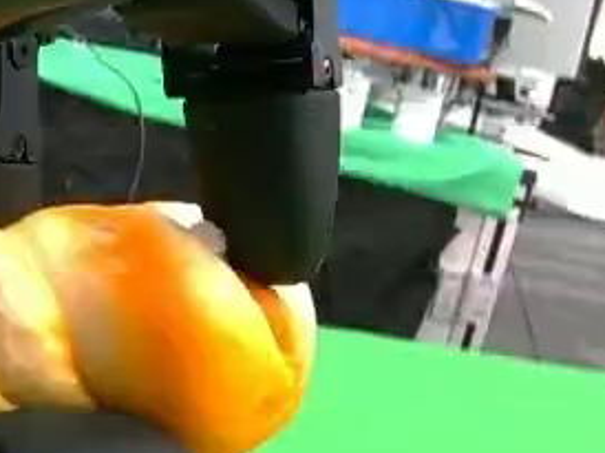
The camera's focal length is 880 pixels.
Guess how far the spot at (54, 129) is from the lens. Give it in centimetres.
92.5
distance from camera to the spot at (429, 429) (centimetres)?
46.9
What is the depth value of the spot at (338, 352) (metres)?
0.548
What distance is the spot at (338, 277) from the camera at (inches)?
40.9
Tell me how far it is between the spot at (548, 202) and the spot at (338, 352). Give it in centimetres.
67.8
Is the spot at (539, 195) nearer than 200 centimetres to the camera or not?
Yes
